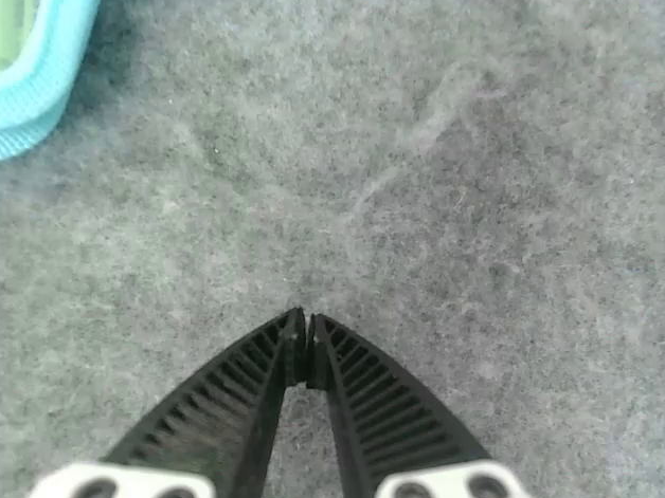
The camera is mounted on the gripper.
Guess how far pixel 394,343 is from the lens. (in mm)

153 millimetres

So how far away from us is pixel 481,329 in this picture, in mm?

156 millimetres

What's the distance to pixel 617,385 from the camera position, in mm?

161 millimetres

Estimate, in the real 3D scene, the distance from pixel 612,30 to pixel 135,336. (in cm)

19.0 centimetres

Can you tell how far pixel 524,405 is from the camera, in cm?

15.6 centimetres

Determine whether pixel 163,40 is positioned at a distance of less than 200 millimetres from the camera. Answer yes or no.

yes

